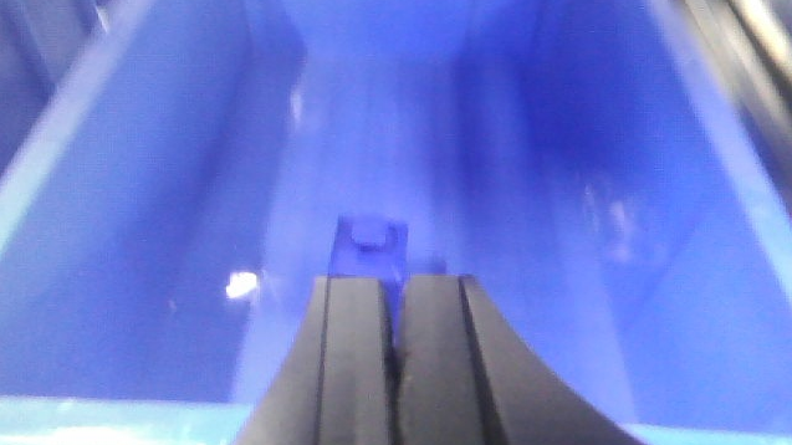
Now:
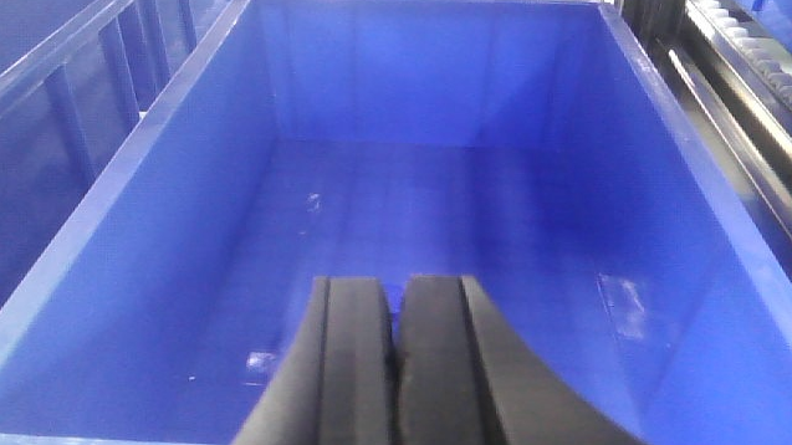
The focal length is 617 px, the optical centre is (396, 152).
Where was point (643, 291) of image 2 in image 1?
[631, 210]
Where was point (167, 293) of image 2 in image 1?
[140, 224]
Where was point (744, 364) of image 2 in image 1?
[734, 297]
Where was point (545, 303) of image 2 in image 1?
[530, 224]
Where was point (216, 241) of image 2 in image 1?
[192, 165]
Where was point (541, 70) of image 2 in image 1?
out of view
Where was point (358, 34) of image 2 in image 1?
out of view
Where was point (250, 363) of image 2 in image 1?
[232, 284]
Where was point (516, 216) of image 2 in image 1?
[503, 135]
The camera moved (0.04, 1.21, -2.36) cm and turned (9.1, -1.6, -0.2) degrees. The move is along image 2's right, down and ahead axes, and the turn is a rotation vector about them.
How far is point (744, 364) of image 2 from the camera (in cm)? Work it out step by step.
Same point in image 1: (734, 297)
Lens distortion: small
With the camera's turn undone = (734, 297) rotated by (-9.1, 1.6, 0.2) degrees = (775, 410)
Shift in y = 410 − 364 = 46 px
Pixels from centre = 410 − 152 = 258 px
Depth = (focal length × move down − pixels from centre × move ahead) / shift = (617 × 1.21 − 258 × (-2.36)) / 46 = (746.57 − (-608.88)) / 46 = 1355.45 / 46 = 29.5 cm
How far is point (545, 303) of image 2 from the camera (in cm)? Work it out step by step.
Same point in image 1: (530, 224)
Lens distortion: small
With the camera's turn undone = (530, 224) rotated by (-9.1, 1.6, 0.2) degrees = (552, 327)
Shift in y = 327 − 303 = 24 px
Pixels from centre = 327 − 152 = 175 px
Depth = (focal length × move down − pixels from centre × move ahead) / shift = (617 × 1.21 − 175 × (-2.36)) / 24 = (746.57 − (-413)) / 24 = 1159.57 / 24 = 48.3 cm
